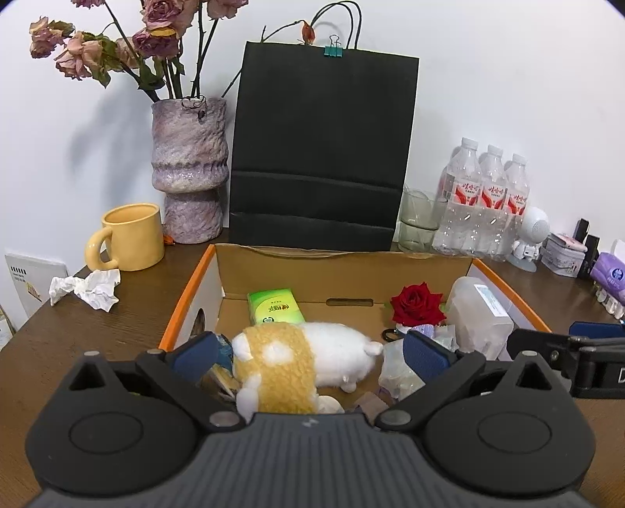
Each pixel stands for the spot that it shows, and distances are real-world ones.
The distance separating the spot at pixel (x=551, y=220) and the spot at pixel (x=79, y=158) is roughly 113.2 cm.
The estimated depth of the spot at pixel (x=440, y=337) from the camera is 25.4 cm.
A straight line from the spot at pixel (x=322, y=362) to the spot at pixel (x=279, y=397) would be 5.3 cm long.
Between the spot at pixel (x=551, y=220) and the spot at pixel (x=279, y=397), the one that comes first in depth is the spot at pixel (x=279, y=397).
